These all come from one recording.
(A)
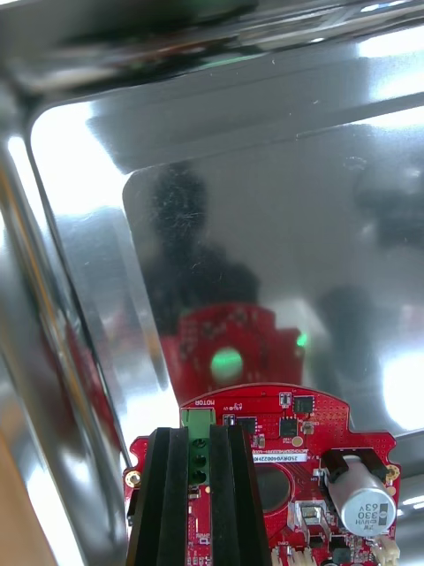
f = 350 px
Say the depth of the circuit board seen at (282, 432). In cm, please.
11.8 cm

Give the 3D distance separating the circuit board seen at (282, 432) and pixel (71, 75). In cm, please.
14.3 cm

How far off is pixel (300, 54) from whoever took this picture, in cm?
12.6 cm

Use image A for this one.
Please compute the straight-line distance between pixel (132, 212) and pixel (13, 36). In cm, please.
6.4 cm

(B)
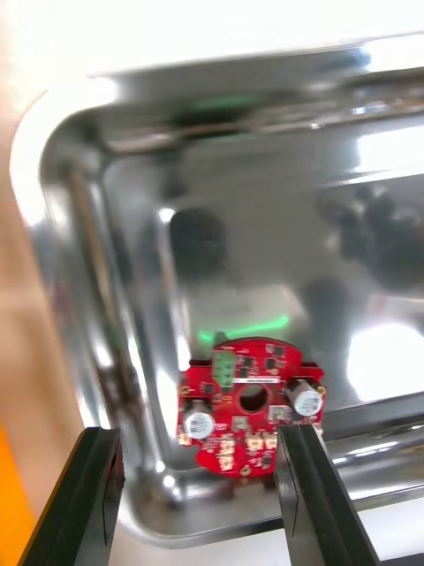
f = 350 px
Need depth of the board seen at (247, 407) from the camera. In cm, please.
21.2 cm

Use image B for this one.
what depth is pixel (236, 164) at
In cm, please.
17.4 cm

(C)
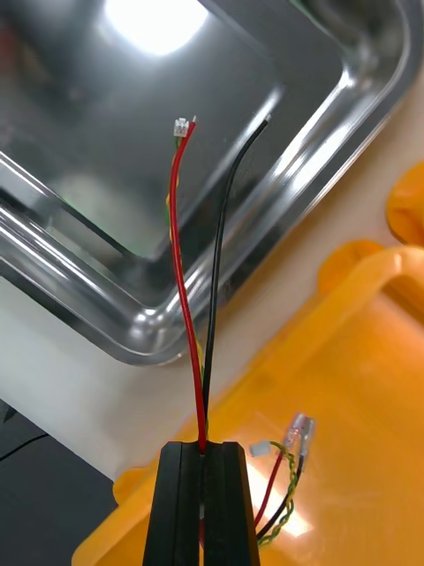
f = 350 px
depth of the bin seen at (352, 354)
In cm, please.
24.3 cm

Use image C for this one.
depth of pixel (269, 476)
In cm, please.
27.7 cm

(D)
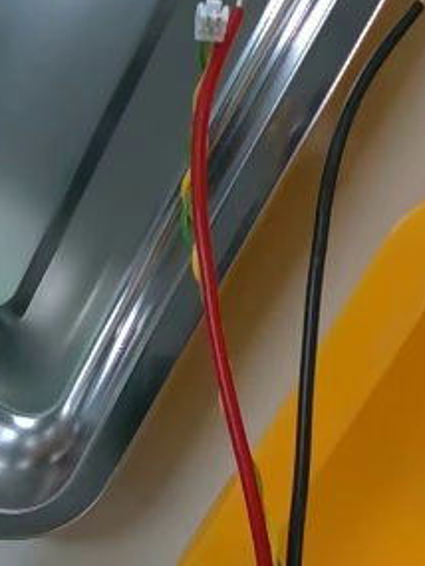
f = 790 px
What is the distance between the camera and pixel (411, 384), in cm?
24.0 cm

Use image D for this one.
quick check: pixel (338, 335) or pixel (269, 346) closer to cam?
pixel (338, 335)

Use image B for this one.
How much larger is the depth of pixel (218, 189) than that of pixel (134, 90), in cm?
4.5 cm

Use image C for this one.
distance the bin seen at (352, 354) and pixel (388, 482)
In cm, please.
11.5 cm

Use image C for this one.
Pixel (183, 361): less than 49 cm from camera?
yep

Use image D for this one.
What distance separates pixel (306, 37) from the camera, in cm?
20.8 cm

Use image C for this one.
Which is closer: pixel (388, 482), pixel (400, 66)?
pixel (400, 66)

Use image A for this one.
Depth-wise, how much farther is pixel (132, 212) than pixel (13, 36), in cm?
3.3 cm

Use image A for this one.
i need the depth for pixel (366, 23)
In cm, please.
12.4 cm

